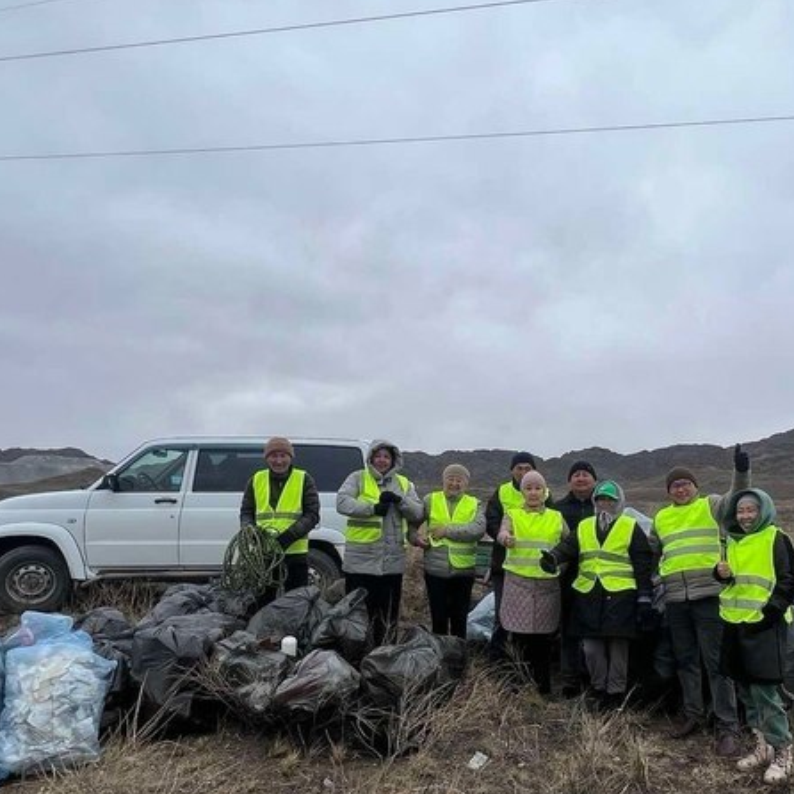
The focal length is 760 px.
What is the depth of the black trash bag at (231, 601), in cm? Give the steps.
Edge pixels: (211, 592), (258, 606)
Physical span ≈ 34.9 cm
Span in pixels = sqrt((258 - 211)^2 + (606 - 592)^2) = 49 px
Depth = focal length * physical span / span in pixels = 760 * 34.9 / 49 = 541.3 cm
